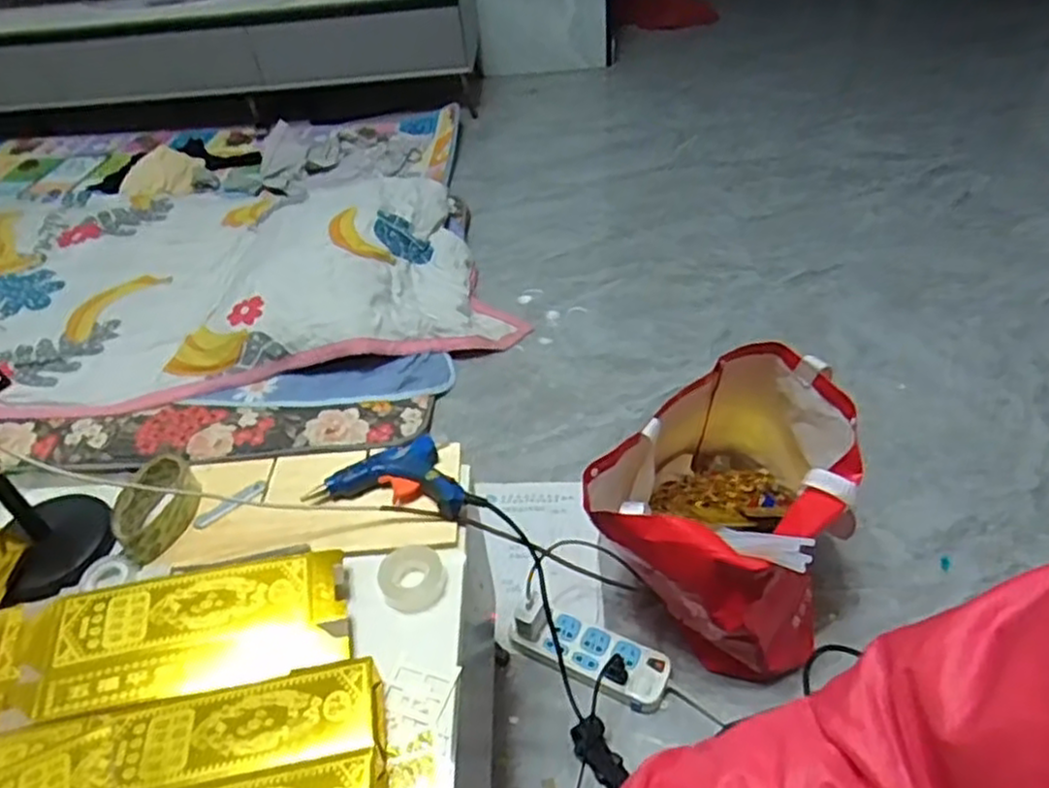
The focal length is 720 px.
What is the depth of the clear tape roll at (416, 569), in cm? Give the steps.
Endpoints: (376, 577), (447, 577)
Actual span ≈ 6.0 cm
Span in pixels = 447 - 376 = 71 px
Depth = focal length · actual span / span in pixels = 720 · 6.0 / 71 = 60.8 cm
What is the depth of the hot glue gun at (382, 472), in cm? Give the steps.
Endpoints: (303, 496), (458, 517)
Actual span ≈ 14.6 cm
Span in pixels = √((458 - 303)² + (517 - 496)²) = 156 px
Depth = focal length · actual span / span in pixels = 720 · 14.6 / 156 = 67.4 cm
